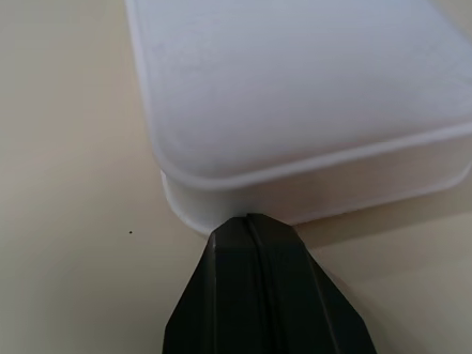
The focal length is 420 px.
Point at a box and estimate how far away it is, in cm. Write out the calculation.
Location: (311, 91)
Opposite edges: (141, 90), (467, 40)
Size in the image = sqrt((467 - 141)^2 + (90 - 40)^2) = 330 px
Real size: about 7.4 cm
Depth = focal length * real size / size in the image = 420 * 7.4 / 330 = 9.4 cm
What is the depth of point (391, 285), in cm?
9.5
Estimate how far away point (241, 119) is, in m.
0.086
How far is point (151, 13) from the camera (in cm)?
10.6
